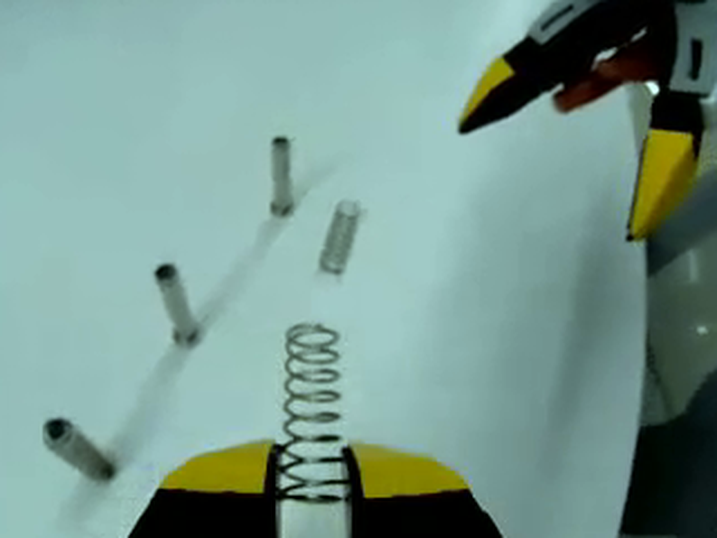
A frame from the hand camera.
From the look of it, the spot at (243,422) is 0.228 m from the camera.
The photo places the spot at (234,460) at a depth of 0.095 m.
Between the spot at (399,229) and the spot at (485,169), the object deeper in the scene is the spot at (485,169).
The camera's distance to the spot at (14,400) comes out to 0.209 m.
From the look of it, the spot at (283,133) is 0.379 m from the camera.
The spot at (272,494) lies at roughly 0.085 m from the camera.
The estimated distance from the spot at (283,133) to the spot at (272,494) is 0.336 m.
